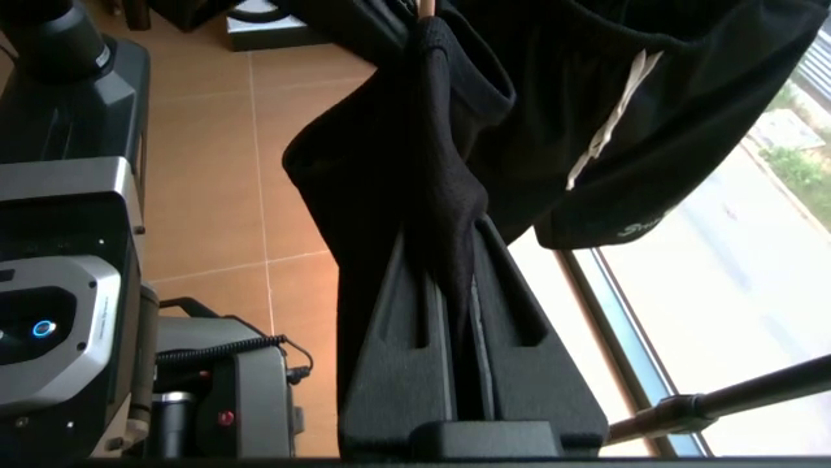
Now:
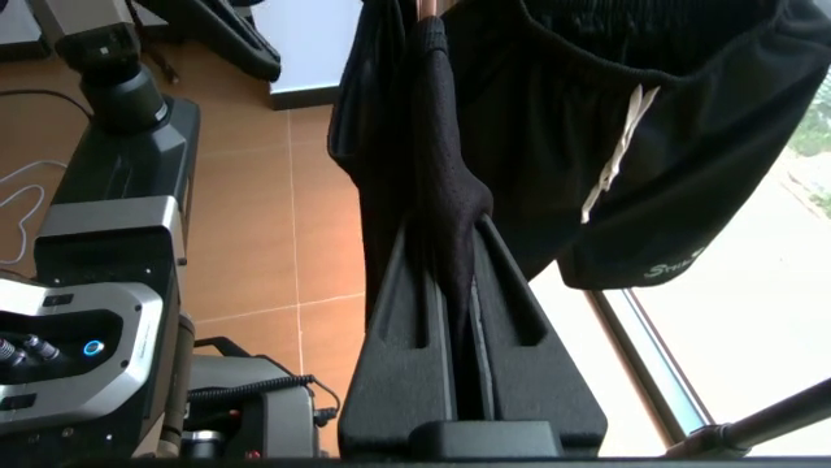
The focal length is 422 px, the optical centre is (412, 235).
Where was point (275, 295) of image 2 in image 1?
[242, 252]
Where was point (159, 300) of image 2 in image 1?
[116, 275]
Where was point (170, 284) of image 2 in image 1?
[128, 255]
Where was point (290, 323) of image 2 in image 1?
[258, 280]
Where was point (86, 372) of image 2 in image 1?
[38, 356]
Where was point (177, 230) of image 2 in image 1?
[131, 195]
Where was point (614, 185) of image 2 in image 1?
[604, 152]
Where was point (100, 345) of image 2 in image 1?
[51, 325]
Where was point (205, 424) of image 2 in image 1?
[175, 385]
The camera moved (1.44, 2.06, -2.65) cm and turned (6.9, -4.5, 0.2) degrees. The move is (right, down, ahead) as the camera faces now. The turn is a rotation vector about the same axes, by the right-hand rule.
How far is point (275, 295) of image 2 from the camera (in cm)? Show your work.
Same point in image 1: (242, 252)
Lens distortion: small
Corrected for the turn = (242, 252) rotated by (-6.9, 4.5, -0.2) degrees = (278, 303)
Shift in y = 303 − 295 = 8 px, too small to triangulate
Estimated depth ≈ 143.1 cm
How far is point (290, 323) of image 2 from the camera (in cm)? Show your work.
Same point in image 1: (258, 280)
Lens distortion: small
Corrected for the turn = (258, 280) rotated by (-6.9, 4.5, -0.2) degrees = (292, 331)
Shift in y = 331 − 323 = 8 px, too small to triangulate
Estimated depth ≈ 136.8 cm
